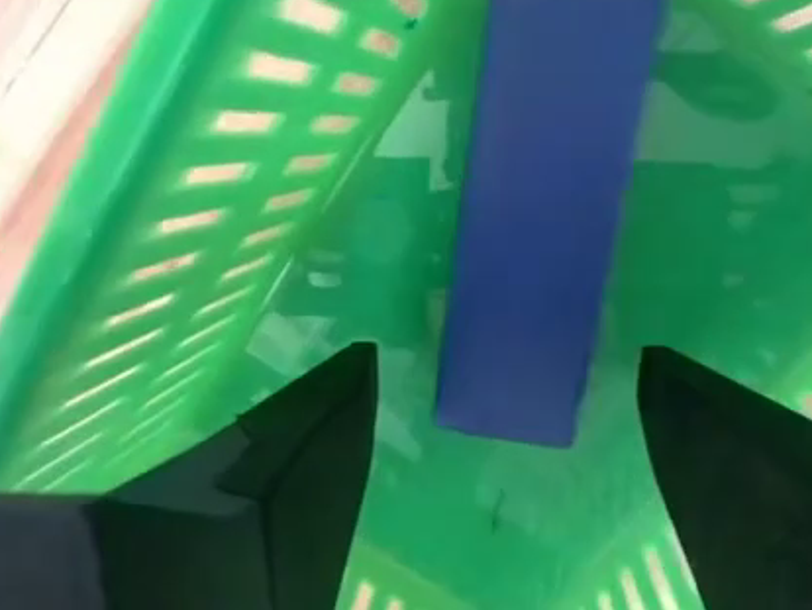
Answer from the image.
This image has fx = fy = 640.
1. whats the distance gripper tips -> the blue bar seen at <577, 8>
No need to be exact.
6 cm
